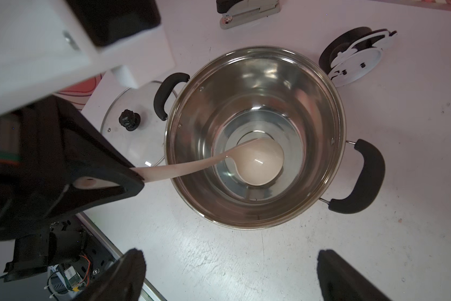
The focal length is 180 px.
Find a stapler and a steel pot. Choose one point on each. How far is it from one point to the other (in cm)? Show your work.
Stapler: at (240, 10), depth ~ 43.6 cm
Steel pot: at (261, 92), depth ~ 34.9 cm
Difference in the image plane ~ 21.7 cm
Depth difference = 43.6 - 34.9 = 8.7 cm
Straight-line distance = sqrt(difference in the image plane**2 + depth difference**2) = sqrt(21.7**2 + 8.7**2) = 23.4 cm
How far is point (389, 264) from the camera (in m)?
0.273
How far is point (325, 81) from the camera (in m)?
0.248
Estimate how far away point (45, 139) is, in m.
0.085
